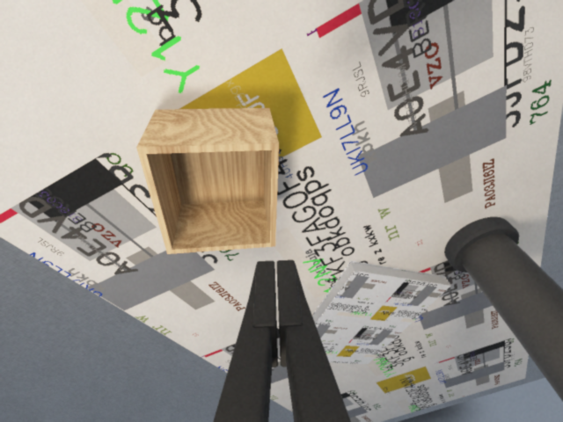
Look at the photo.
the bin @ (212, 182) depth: 12.0 inches
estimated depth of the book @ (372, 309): 18.4 inches
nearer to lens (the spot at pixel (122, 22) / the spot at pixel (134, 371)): the spot at pixel (122, 22)
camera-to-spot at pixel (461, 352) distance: 26.0 inches
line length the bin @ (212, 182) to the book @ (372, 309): 12.6 inches
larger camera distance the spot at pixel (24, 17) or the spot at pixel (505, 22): the spot at pixel (505, 22)
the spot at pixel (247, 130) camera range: 9.1 inches
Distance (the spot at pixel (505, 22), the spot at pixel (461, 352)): 25.6 inches
